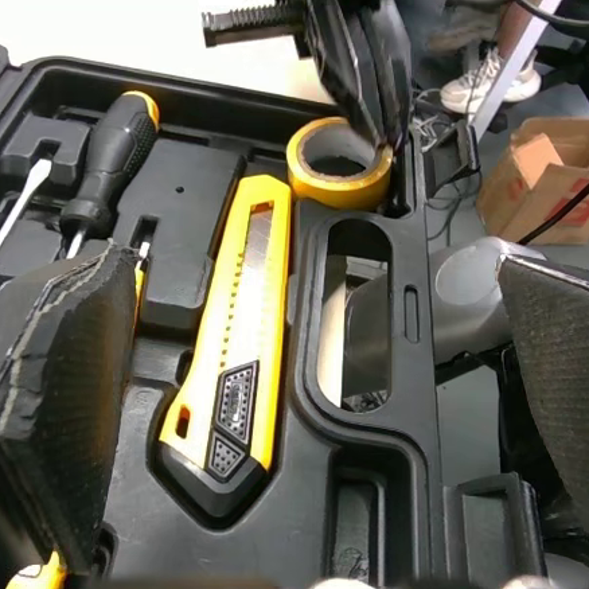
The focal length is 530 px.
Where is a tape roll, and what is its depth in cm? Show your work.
Position in the image: (326, 145)
Opposite edges: (286, 149), (389, 176)
Span in pixels = sqrt((389 - 286)^2 + (176 - 149)^2) = 106 px
Physical span ≈ 4.7 cm
Distance from the camera = focal length * physical span / span in pixels = 530 * 4.7 / 106 = 23.5 cm
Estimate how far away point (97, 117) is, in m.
0.255
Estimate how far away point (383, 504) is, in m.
0.171
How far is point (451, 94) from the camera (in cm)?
132.8
